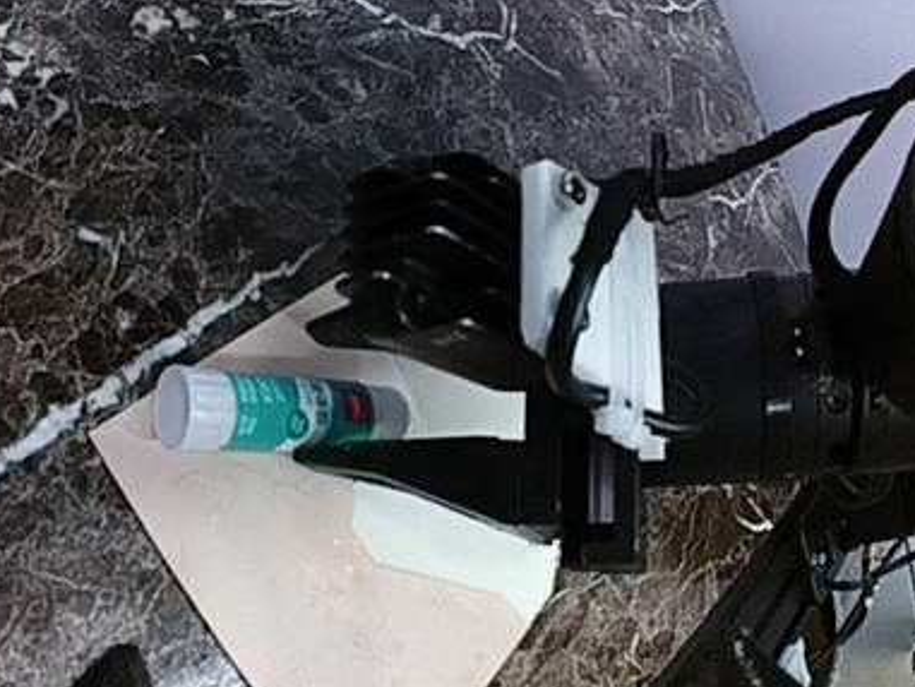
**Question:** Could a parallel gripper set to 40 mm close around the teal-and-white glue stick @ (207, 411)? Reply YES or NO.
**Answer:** YES

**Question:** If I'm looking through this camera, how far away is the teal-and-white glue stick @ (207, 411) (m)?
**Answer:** 0.213 m

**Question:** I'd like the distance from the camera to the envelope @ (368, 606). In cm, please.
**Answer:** 25.4 cm

